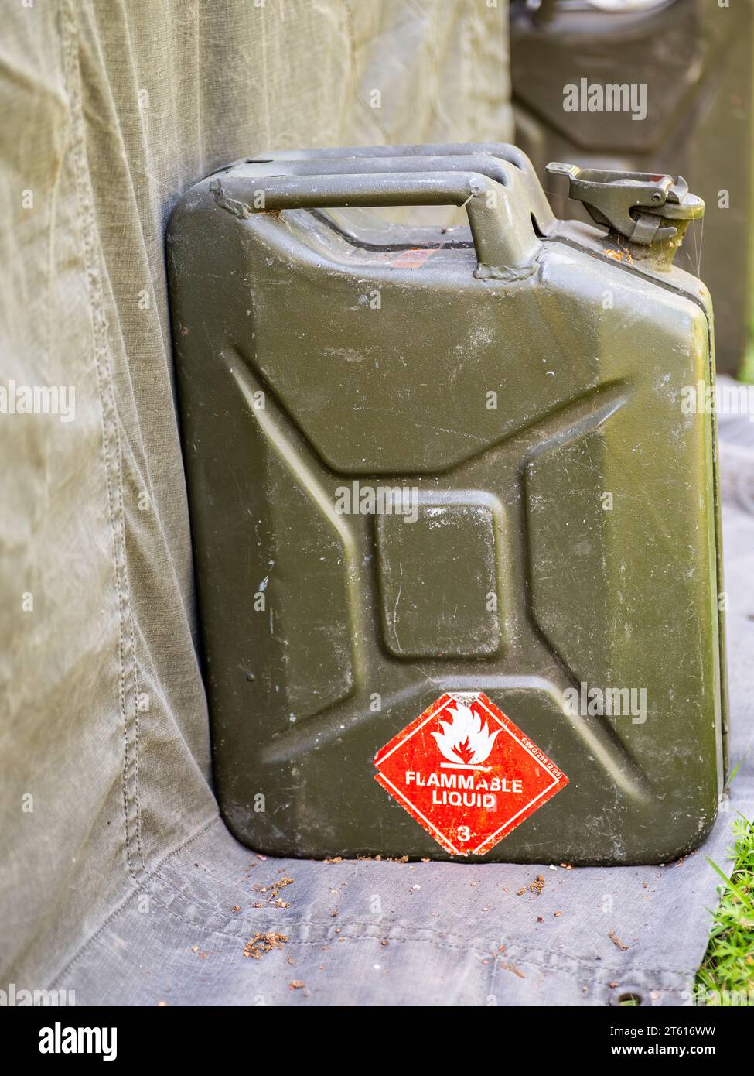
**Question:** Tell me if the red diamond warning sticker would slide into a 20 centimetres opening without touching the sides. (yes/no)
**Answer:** Yes.

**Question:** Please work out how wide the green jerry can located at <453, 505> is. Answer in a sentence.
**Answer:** I'd put it at 34.2 centimetres.

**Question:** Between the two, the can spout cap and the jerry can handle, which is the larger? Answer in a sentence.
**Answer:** That's the jerry can handle.

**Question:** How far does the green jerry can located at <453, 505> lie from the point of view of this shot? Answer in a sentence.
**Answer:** Its depth is about 110.3 centimetres.

